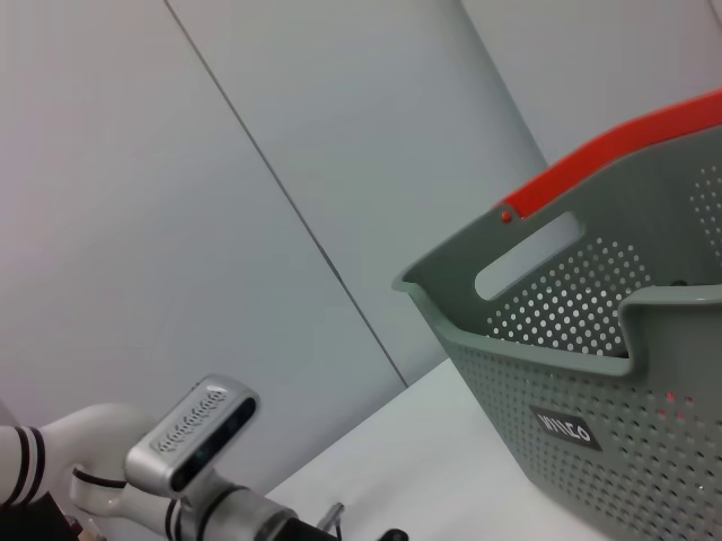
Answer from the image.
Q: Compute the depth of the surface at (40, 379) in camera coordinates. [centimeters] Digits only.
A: 78.6
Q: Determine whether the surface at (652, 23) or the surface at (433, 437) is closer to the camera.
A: surface at (652, 23)
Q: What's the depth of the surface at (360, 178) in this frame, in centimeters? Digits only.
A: 88.1
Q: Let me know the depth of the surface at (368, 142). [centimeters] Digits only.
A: 88.3
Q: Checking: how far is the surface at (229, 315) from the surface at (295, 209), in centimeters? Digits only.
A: 15.5
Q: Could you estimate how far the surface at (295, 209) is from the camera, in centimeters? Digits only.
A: 85.8
